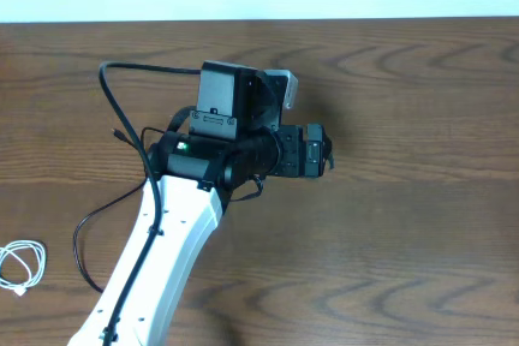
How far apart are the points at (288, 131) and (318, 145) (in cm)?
4.1
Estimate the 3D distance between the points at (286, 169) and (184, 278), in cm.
23.0
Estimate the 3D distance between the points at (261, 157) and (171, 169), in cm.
14.7
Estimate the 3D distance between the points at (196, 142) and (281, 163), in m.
0.168
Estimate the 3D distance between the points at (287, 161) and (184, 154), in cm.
17.9
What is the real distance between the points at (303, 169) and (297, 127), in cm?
5.7
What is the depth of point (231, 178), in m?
0.531
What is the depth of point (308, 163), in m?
0.687
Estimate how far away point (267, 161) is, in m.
0.652
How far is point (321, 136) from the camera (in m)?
0.679
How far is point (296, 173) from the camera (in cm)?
67.4
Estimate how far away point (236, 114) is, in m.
0.578
